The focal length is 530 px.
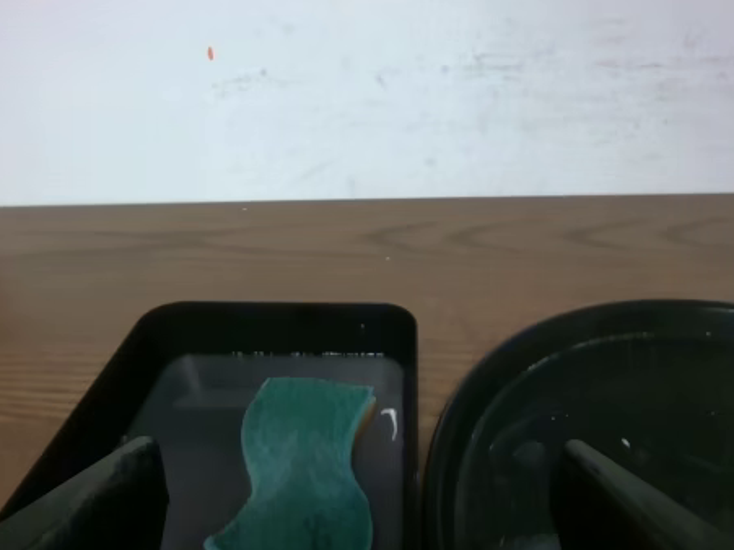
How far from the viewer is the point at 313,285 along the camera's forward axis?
46.1cm

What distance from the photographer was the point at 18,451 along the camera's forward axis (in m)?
0.313

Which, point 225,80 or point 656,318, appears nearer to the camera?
point 656,318

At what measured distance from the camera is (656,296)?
42.5cm

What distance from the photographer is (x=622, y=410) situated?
31.9 centimetres

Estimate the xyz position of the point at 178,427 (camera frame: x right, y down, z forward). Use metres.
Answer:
(-0.118, 0.095, 0.326)

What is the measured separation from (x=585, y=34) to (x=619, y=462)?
0.427m

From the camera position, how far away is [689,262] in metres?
0.467

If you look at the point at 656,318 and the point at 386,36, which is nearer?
the point at 656,318

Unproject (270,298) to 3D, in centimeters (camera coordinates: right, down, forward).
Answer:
(-8.1, 2.0, 44.6)

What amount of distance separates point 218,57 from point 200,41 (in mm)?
22

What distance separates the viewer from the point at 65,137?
58.4 centimetres

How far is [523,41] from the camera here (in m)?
0.531

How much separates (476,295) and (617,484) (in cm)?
36.0

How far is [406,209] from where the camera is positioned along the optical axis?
0.593 m

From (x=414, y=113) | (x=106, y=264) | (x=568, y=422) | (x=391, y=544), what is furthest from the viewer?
(x=414, y=113)

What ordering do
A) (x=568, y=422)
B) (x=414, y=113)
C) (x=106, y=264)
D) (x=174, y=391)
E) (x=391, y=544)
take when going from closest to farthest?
1. (x=391, y=544)
2. (x=568, y=422)
3. (x=174, y=391)
4. (x=106, y=264)
5. (x=414, y=113)

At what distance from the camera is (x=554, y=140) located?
58.4 cm

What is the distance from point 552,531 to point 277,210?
44.4 centimetres

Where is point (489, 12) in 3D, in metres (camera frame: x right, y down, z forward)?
(0.118, -0.255, 0.516)

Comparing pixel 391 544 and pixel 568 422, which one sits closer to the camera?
pixel 391 544

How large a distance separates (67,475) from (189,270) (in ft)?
0.811

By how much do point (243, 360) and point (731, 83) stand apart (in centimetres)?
57.1
